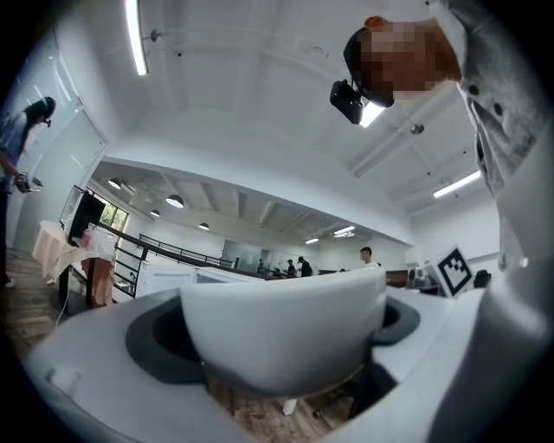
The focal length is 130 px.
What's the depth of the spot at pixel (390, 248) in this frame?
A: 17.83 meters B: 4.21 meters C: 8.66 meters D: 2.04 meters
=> B
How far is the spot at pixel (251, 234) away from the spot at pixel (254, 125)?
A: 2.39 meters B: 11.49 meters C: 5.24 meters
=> C
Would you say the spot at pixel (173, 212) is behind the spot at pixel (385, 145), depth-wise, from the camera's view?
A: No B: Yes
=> B
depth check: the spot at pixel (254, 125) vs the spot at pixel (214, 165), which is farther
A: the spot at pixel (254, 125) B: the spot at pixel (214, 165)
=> A
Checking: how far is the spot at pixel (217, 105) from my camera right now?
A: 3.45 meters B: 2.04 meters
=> B
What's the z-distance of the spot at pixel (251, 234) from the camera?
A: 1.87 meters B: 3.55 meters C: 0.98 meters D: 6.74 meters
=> D
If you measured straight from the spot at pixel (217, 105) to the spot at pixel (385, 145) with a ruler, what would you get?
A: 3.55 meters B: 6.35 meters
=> A
